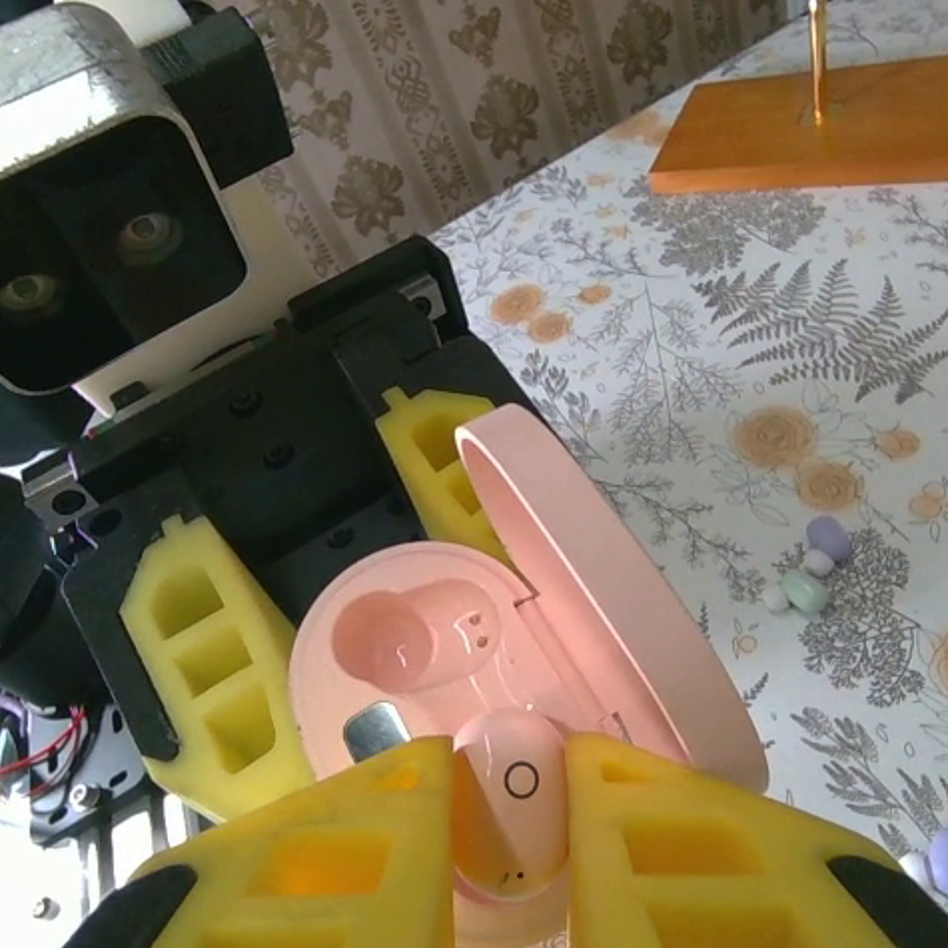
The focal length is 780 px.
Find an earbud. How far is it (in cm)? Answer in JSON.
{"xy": [507, 769], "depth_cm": 8.8}
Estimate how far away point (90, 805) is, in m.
0.386
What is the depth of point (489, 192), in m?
0.732
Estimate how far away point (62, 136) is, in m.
0.090
